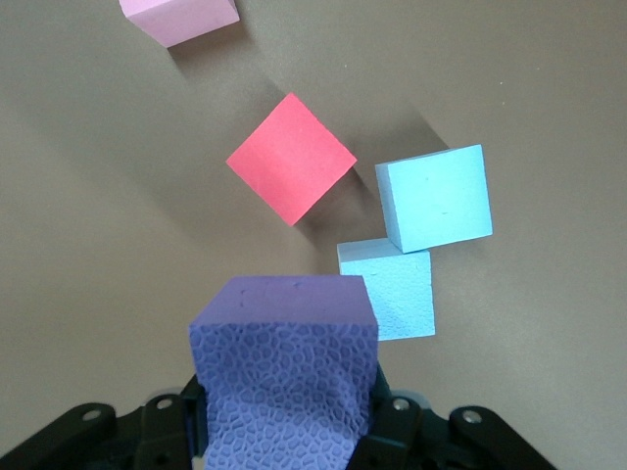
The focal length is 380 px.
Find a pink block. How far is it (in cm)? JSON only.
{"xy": [290, 161], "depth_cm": 24.4}
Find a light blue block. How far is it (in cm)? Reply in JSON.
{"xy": [434, 195], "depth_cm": 24.6}
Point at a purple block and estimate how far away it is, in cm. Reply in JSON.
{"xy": [284, 345], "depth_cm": 12.3}
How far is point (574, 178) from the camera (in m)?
0.301
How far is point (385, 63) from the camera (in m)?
0.288
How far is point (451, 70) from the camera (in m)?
0.288
